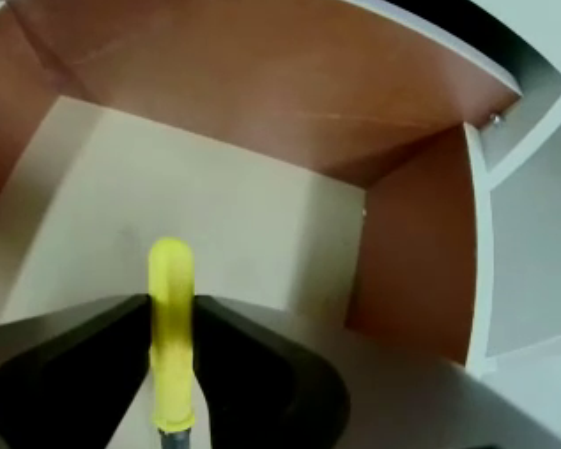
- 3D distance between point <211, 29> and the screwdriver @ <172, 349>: 15 cm.
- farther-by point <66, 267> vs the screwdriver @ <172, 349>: 4 cm.
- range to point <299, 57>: 11 cm.
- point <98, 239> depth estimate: 15 cm.
